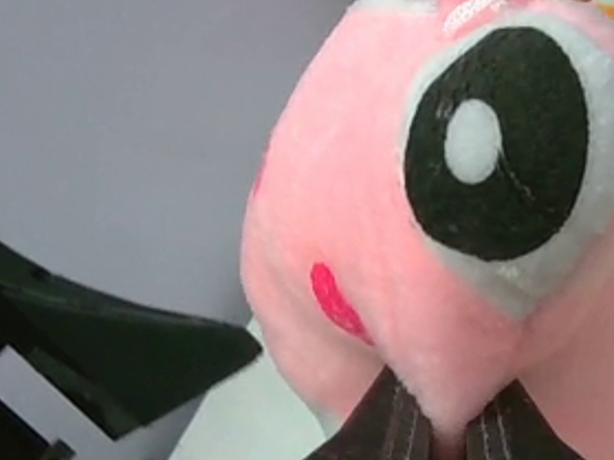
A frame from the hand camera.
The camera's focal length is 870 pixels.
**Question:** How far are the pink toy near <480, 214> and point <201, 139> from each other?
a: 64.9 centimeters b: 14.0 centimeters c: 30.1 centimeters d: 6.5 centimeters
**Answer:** a

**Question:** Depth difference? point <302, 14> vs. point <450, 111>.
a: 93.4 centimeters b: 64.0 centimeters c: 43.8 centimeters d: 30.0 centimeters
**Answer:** b

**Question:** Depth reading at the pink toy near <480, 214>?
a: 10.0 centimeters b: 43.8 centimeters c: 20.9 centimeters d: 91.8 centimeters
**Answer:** a

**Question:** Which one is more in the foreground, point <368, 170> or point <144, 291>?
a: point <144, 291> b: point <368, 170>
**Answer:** b

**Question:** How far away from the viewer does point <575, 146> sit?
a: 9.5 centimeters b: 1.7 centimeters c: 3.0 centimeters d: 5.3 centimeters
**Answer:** a

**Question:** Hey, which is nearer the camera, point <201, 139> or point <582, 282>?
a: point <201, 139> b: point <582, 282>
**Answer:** b

